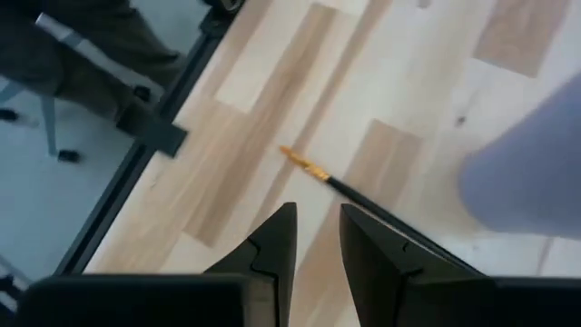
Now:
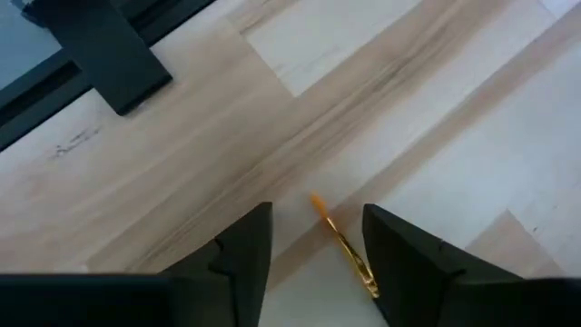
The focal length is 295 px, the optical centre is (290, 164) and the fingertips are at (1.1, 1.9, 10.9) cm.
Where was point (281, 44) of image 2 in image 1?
[231, 92]
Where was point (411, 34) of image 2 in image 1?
[291, 60]
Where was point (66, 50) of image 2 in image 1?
[138, 137]
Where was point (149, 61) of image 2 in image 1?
[174, 128]
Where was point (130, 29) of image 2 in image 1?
[161, 118]
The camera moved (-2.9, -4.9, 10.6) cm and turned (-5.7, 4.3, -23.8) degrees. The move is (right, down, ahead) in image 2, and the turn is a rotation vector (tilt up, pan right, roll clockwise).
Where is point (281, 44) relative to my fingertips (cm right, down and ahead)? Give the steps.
Match in image 1: (231, 92)
Lens distortion: small
With the camera's turn undone = (231, 92) rotated by (5.7, -4.3, 23.8) degrees = (248, 36)
Shift in x = 248 - 281 = -33 px
Pixels from centre = 248 - 290 = -42 px
Depth = (focal length · move right - pixels from centre · move ahead) / shift = (295 · (-2.9) - (-42) · 10.6) / (-33) = (-855.5 - (-445.2)) / (-33) = -410.3 / (-33) = 12.4 cm
Right of the camera = (x - centre x) · depth / focal length = (281 - 290) · 12.4 / 295 = -0.4 cm
Down from the camera = (y - centre y) · depth / focal length = (44 - 164) · 12.4 / 295 = -5.0 cm
Offset = (right, down, depth) - fingertips = (-0.4, -5.0, 12.4) - (1.1, 1.9, 10.9) = (-1.5, -6.9, 1.5) cm
Would the fingertips close on that exact spot? no
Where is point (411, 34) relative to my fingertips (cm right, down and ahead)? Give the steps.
Match in image 1: (291, 60)
Lens distortion: small
With the camera's turn undone = (291, 60) rotated by (5.7, -4.3, 23.8) degrees = (319, 32)
Shift in x = 319 - 411 = -92 px
Pixels from centre = 319 - 290 = 29 px
Depth = (focal length · move right - pixels from centre · move ahead) / shift = (295 · (-2.9) - 29 · 10.6) / (-92) = (-855.5 - 307.4) / (-92) = -1162.9 / (-92) = 12.6 cm
Right of the camera = (x - centre x) · depth / focal length = (411 - 290) · 12.6 / 295 = 5.2 cm
Down from the camera = (y - centre y) · depth / focal length = (34 - 164) · 12.6 / 295 = -5.6 cm
Offset = (right, down, depth) - fingertips = (5.2, -5.6, 12.6) - (1.1, 1.9, 10.9) = (4.1, -7.5, 1.7) cm
Would the fingertips close on that exact spot? no
